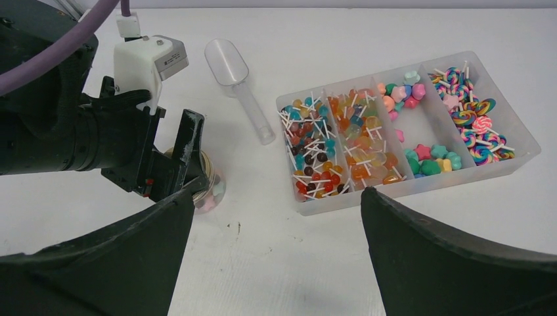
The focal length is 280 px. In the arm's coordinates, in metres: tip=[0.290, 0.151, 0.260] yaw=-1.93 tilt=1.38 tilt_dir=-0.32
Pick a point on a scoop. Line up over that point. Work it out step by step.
Scoop: at (225, 60)
Going straight down, the gripper lands at: (315, 263)
Gap right in the image ≈ -0.145 m
Gap up in the image ≈ 0.360 m
Image right, in the arm's axes = (cos(yaw), sin(yaw)) = (cos(-1.93), sin(-1.93)) = (-0.352, -0.936)
Image up, in the arm's axes = (-sin(yaw), cos(yaw)) = (0.936, -0.352)
Move = gap right * image right + gap up * image up = -0.145 * (-0.352, -0.936) + 0.360 * (0.936, -0.352) = (0.388, 0.009) m
New position = tip + move = (0.290, 0.151) + (0.388, 0.009) = (0.678, 0.160) m
Length of the move = sqrt(0.388^2 + 0.009^2) = 0.388 m
Lined up to begin with (within 0.02 m)? 0.388 >= 0.02, so no
